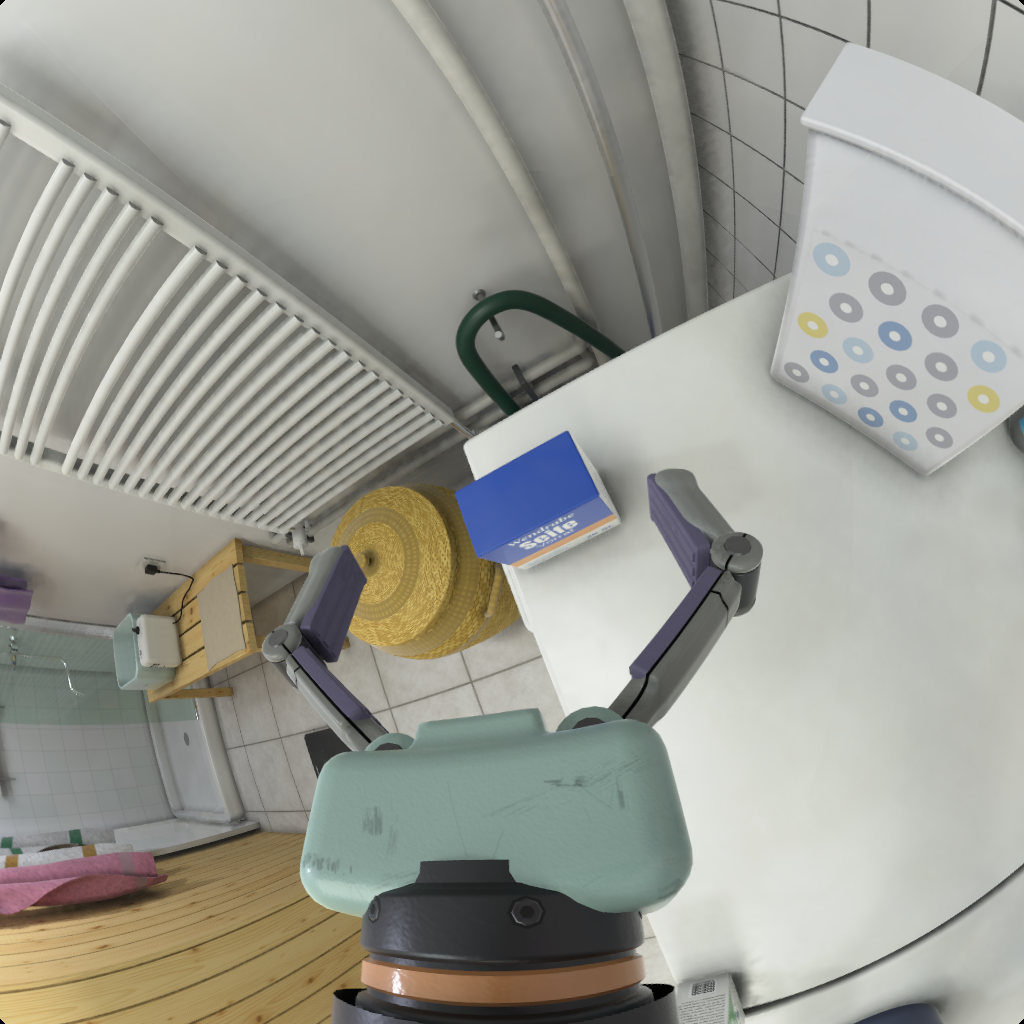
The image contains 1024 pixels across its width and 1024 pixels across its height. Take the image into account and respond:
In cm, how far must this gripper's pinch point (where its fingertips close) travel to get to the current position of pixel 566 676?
20.4

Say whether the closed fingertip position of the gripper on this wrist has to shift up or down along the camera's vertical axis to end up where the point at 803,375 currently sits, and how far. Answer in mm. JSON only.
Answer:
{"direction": "up", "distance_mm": 99}

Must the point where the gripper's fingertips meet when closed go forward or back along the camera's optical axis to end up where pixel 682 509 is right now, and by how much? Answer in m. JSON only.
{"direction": "back", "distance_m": 0.028}

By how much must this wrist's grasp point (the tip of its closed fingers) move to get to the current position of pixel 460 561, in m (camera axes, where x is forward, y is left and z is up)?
(0.680, 0.092, -0.088)

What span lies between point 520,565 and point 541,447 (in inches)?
3.67

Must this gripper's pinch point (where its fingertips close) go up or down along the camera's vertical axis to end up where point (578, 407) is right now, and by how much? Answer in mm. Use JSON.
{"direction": "up", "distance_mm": 88}

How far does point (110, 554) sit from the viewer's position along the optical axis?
36.10 inches

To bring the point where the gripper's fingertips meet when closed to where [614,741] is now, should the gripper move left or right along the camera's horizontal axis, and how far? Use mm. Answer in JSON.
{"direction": "right", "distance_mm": 18}

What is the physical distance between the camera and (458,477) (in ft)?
4.462

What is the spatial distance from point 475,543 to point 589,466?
0.274 feet

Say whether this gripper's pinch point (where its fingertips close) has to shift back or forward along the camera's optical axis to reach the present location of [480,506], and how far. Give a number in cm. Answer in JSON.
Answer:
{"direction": "forward", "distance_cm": 12.9}

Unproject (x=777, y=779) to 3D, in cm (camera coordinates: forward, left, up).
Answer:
(21.7, -18.1, -18.2)

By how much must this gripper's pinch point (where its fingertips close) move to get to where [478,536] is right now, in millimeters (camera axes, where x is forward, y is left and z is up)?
(125, 15, -9)

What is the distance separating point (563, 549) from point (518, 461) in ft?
0.276

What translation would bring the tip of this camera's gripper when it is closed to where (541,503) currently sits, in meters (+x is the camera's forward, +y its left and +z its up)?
(0.114, -0.021, 0.010)

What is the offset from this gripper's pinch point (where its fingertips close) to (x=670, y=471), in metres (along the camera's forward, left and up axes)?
(-0.014, -0.049, 0.017)

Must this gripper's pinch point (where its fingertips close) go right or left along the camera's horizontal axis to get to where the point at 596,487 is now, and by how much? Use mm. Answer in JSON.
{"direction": "right", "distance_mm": 51}

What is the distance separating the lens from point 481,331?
2.727ft

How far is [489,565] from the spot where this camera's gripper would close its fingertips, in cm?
73.2

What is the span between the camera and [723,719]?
0.802ft
